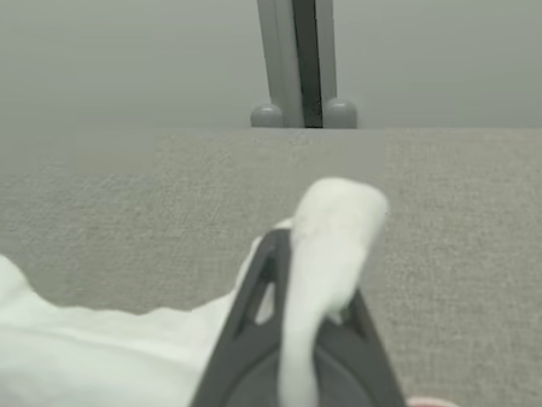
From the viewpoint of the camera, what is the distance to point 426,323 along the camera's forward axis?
8.30 inches

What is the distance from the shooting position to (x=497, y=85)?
2.050ft

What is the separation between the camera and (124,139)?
38.5 centimetres

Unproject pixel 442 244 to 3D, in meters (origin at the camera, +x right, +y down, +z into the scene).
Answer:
(0.073, 0.017, 0.249)

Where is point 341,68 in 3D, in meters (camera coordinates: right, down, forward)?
(0.078, -0.151, 0.658)

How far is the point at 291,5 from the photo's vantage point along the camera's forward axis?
0.64 meters

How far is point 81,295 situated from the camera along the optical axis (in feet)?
0.80

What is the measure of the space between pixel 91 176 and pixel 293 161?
0.11 metres

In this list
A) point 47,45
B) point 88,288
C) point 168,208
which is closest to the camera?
point 88,288

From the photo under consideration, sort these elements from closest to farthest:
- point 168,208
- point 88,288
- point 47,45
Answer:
point 88,288
point 168,208
point 47,45

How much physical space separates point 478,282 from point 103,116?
1.972ft

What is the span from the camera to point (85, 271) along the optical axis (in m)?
0.26

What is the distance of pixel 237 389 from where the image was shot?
0.07 meters

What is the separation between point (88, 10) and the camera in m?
0.67

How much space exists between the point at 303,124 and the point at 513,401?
55.7 cm

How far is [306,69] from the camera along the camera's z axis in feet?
2.22

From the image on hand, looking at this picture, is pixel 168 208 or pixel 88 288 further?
pixel 168 208

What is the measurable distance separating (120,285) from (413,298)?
0.12 metres

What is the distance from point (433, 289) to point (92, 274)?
0.14 m

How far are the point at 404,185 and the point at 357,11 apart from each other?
14.89 inches

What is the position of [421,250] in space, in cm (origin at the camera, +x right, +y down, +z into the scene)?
(6.4, 2.0, 24.7)
